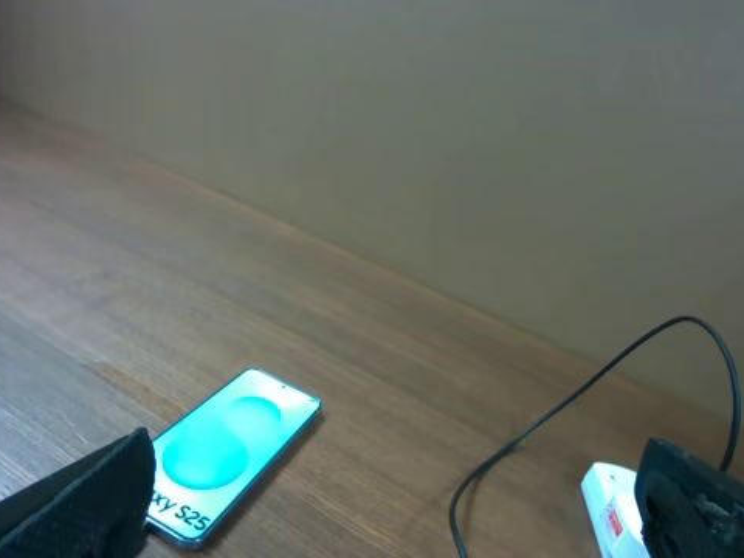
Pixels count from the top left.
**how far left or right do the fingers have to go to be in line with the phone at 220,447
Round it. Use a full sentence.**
The lateral offset of the phone at 220,447 from the gripper fingertips is 4 inches left.

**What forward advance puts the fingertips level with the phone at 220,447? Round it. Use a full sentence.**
The approach-axis offset between the TCP and the phone at 220,447 is 7 inches.

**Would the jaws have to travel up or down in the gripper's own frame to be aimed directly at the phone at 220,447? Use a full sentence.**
In the end effector's frame, the vertical direction toward the phone at 220,447 is down.

